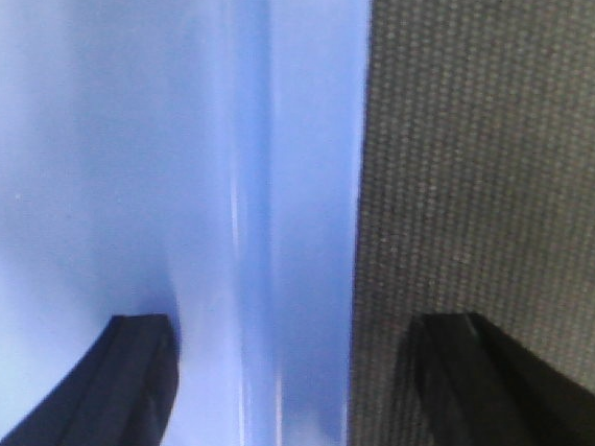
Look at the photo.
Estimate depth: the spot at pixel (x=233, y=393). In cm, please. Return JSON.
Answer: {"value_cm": 12.5}
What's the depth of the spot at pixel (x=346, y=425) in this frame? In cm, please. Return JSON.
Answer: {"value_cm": 12.3}
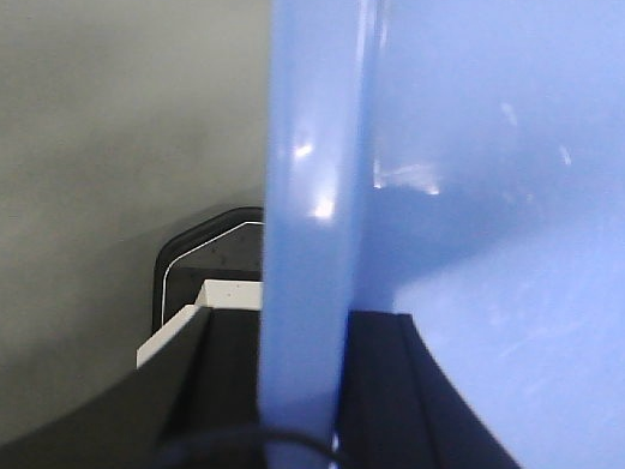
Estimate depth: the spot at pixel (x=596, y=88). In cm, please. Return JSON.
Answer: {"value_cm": 12.3}
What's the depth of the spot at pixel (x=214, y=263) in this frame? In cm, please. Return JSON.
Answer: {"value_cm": 95.0}
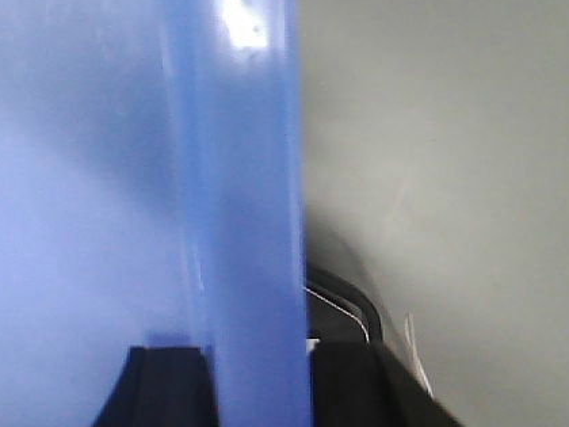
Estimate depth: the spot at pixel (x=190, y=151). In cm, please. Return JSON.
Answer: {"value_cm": 13.2}
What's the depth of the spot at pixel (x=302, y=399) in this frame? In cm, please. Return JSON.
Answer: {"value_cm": 9.6}
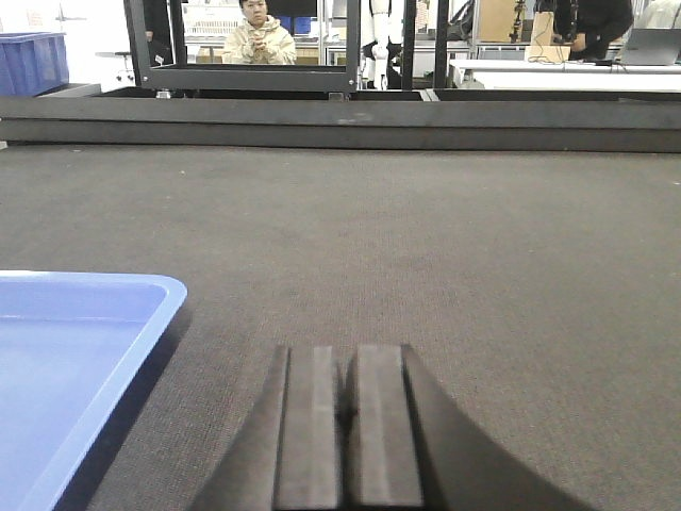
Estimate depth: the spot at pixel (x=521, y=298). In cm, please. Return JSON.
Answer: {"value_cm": 44.4}
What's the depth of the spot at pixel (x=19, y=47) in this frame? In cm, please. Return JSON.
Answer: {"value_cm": 128.3}
